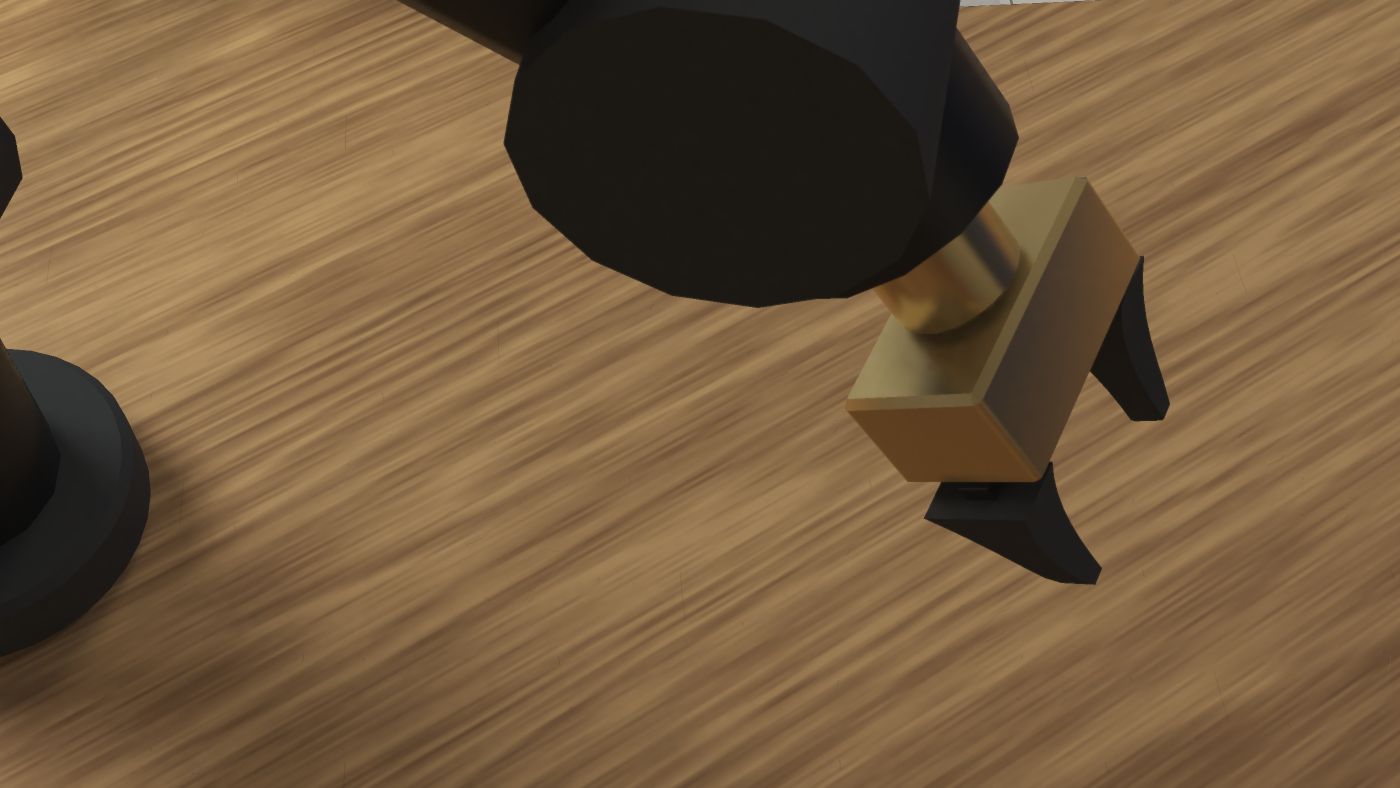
**Question:** Roughly how far is pixel (99, 495) from pixel (1045, 274) in the actual scene (centimeters)? Leave out the unit.
**Answer:** 41.9

**Question:** How long would a straight line from pixel (264, 57) to pixel (966, 511) be (centimeters)? Leave out the unit.
**Answer:** 54.4

**Question:** I want the one farther from the camera, pixel (264, 57) or pixel (966, 511).
**Answer:** pixel (264, 57)

**Question:** Depth estimate for pixel (853, 303), please. In centimeters, please. Leave out the unit.
**Answer:** 82.3

